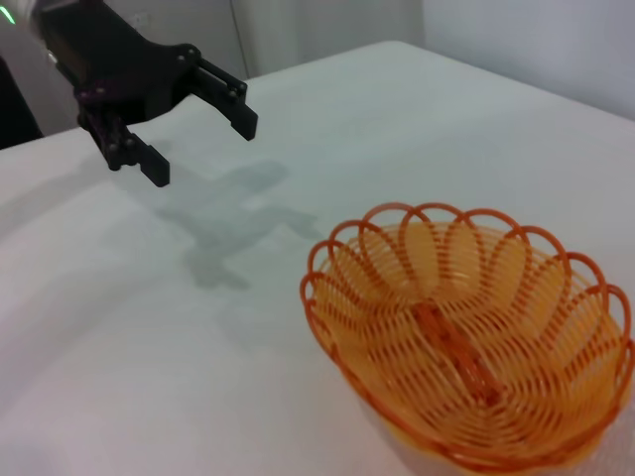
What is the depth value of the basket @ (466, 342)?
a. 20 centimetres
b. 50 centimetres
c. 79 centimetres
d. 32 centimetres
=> d
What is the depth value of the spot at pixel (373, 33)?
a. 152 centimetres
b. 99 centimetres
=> b
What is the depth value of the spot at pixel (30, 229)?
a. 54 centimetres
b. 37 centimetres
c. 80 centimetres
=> a
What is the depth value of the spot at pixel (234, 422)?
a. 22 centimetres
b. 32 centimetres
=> b
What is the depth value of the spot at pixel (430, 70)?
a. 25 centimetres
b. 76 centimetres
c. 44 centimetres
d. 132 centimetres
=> b
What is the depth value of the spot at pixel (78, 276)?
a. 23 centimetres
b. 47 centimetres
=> b
